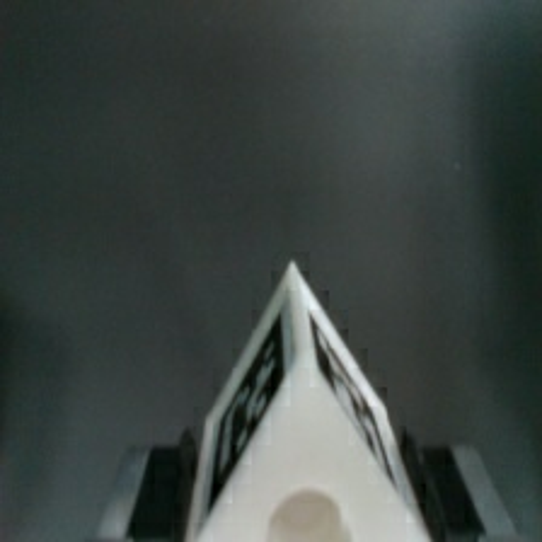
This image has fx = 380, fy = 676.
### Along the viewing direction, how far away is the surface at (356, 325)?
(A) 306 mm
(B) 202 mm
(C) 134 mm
C

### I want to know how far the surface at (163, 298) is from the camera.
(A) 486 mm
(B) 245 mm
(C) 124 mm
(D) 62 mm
C

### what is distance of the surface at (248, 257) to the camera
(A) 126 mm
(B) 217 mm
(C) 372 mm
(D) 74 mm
A

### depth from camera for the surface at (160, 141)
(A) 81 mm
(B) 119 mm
B

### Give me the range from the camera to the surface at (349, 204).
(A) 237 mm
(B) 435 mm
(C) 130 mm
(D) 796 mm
C

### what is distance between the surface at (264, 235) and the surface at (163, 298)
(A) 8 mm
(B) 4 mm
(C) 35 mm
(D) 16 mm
C

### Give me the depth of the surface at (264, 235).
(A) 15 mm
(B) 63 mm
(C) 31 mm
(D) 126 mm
D

